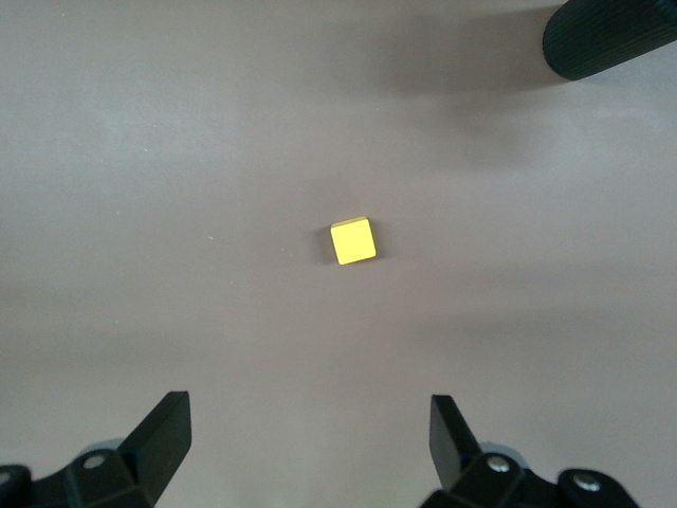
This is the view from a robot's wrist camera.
1. Need depth of the black cylinder located at (590, 36) from the camera.
(A) 73cm
(B) 125cm
(C) 43cm
(C)
2. Width of the yellow block located at (351, 235) please.
(A) 5cm
(B) 2cm
(A)
3. What's the as-the-crow-flies distance from the yellow block located at (351, 235) to the black cylinder located at (590, 36)?
(A) 69cm
(B) 34cm
(C) 16cm
(D) 8cm
(B)
